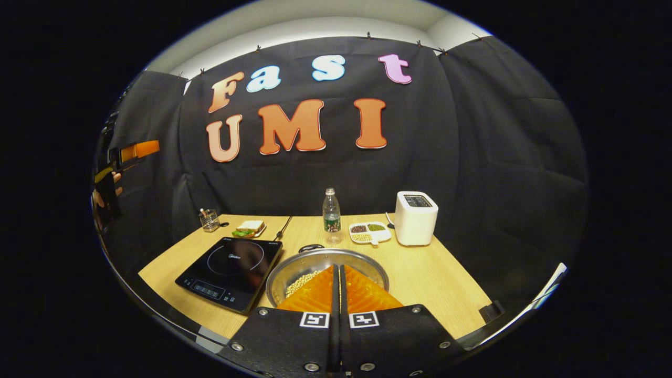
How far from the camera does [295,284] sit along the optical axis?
36.1cm

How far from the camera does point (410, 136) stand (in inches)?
32.92

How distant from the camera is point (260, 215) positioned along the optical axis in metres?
0.950

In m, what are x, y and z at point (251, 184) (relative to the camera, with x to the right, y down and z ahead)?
(-0.495, -0.062, 0.892)

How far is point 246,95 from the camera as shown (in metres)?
0.765

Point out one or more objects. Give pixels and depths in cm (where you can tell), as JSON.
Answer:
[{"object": "induction cooktop", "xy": [231, 271], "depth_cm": 33.8}, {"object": "water bottle", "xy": [331, 216]}]

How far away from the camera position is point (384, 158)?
0.874 metres

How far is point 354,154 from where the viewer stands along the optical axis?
0.866 metres

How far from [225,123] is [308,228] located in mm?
900

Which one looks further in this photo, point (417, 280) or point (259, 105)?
point (259, 105)

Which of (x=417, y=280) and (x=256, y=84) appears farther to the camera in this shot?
(x=256, y=84)

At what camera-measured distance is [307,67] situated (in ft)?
2.368

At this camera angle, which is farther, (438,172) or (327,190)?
(438,172)

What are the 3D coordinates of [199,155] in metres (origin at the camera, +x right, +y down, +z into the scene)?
(-0.946, -0.296, 0.844)

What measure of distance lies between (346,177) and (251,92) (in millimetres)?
861

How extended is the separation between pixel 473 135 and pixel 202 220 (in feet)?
4.977

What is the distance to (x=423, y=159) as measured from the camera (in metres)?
0.859

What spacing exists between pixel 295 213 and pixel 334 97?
774 millimetres
